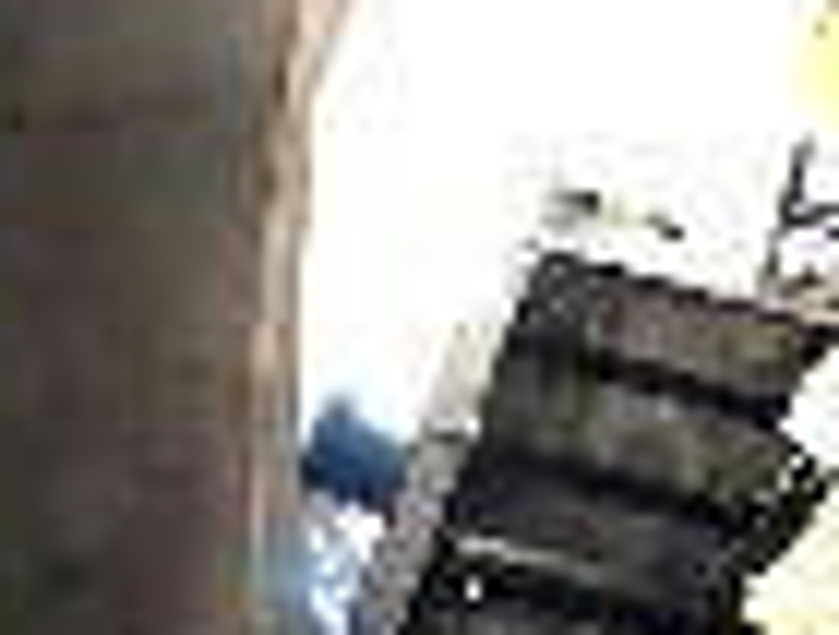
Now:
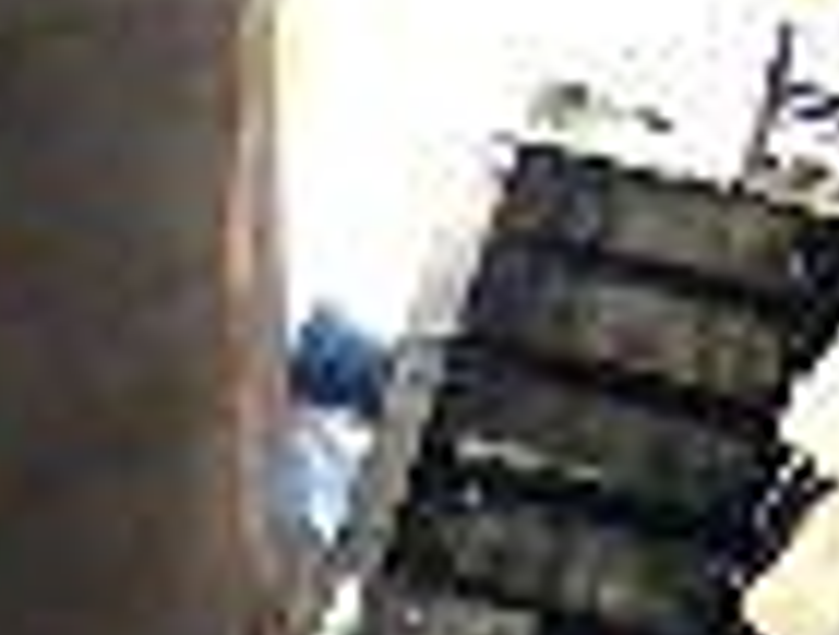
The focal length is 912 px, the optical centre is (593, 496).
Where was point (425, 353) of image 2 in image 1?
[436, 450]
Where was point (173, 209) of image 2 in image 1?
[200, 294]
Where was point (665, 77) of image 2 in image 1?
[677, 185]
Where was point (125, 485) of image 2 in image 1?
[135, 566]
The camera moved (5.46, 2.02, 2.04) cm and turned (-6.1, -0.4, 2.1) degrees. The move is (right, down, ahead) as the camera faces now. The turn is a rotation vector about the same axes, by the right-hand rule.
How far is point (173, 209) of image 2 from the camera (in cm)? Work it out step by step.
Same point in image 1: (200, 294)
Lens distortion: too large to triangulate
Depth ~ 230.3 cm
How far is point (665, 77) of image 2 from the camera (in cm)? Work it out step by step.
Same point in image 1: (677, 185)
Lens distortion: too large to triangulate
Depth ~ 384.4 cm
